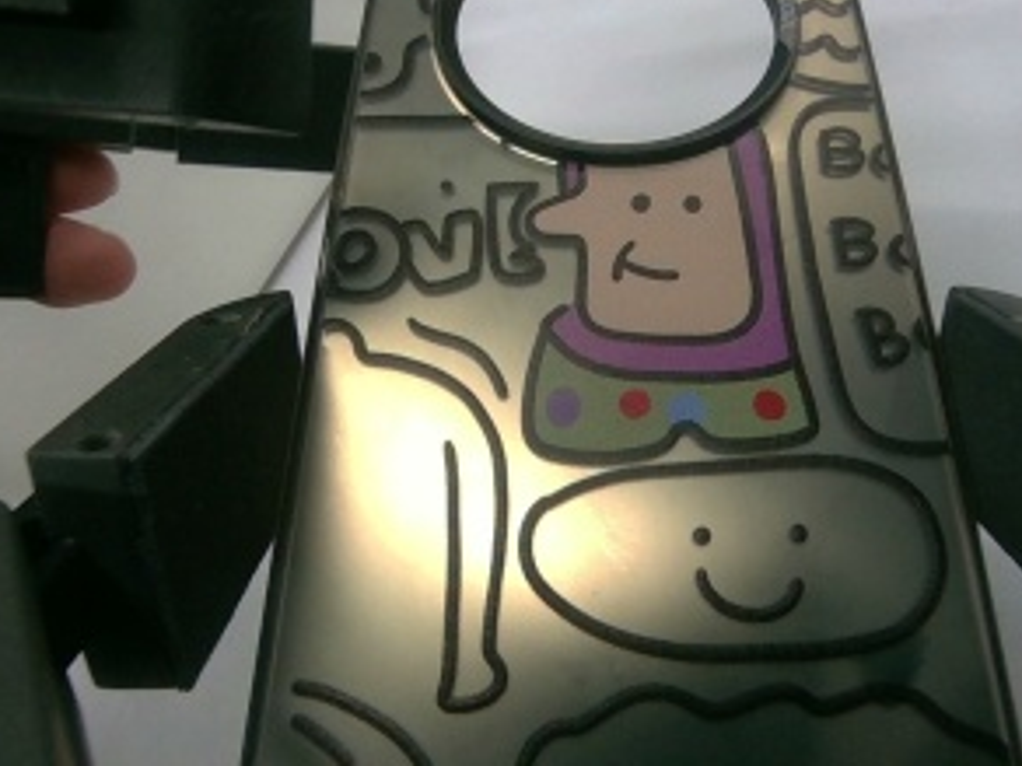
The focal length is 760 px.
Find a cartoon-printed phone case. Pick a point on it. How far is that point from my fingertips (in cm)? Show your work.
Where the fingertips would meet: pixel (622, 390), depth ≈ 11.2 cm
Cartoon-printed phone case: pixel (628, 554), depth ≈ 7.5 cm
Forward = object depth - fingertip depth = 7.5 - 11.2 = -3.7 cm
Right of the fingertips ≈ -0.2 cm
Down from the fingertips ≈ 1.4 cm
Straight-line distance = √(forward² + right² + down²) = √((-3.7)² + (-0.2)² + 1.4²) = 4.0 cm
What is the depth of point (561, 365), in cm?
8.3
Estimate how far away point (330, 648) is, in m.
0.074
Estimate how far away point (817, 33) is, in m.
0.104
